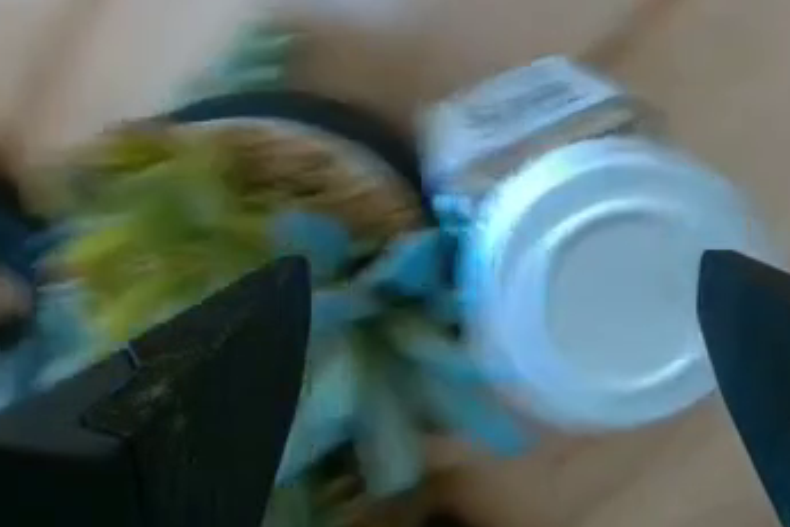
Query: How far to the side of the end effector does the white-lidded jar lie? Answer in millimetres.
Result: Right: 15 mm
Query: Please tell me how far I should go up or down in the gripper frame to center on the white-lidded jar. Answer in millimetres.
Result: Up: 9 mm
